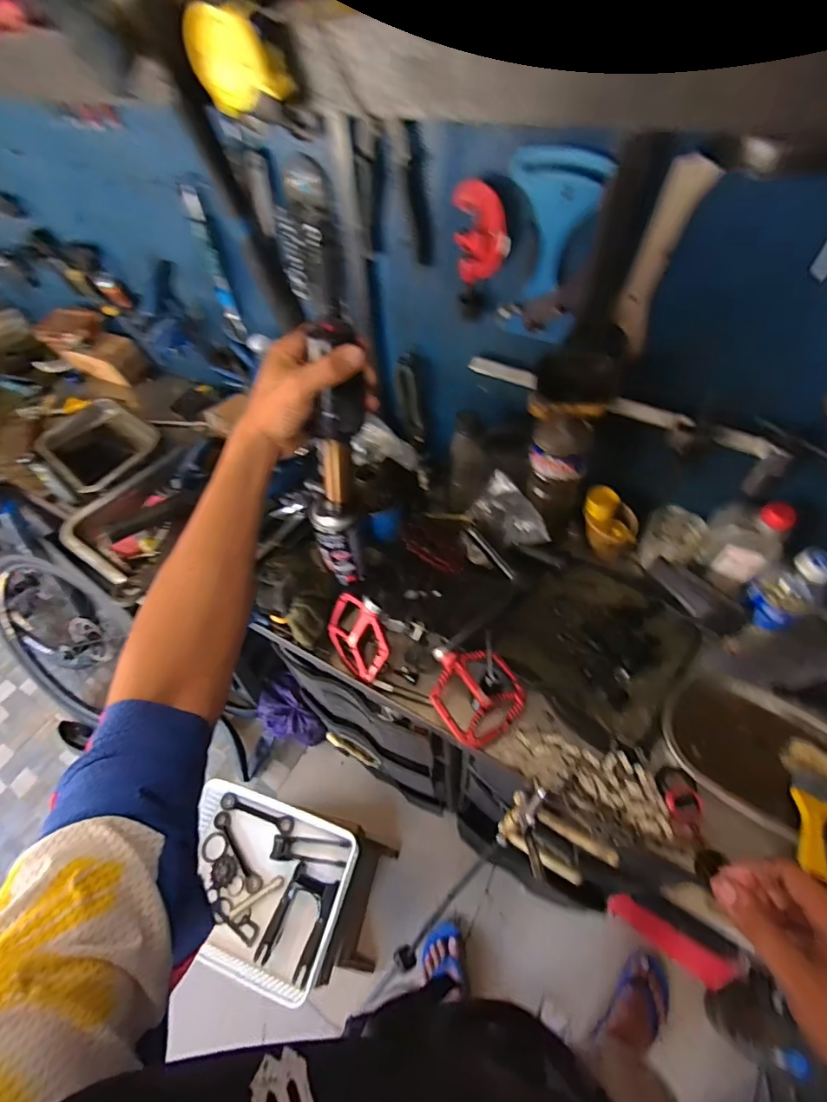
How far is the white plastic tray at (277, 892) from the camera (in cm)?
88.0
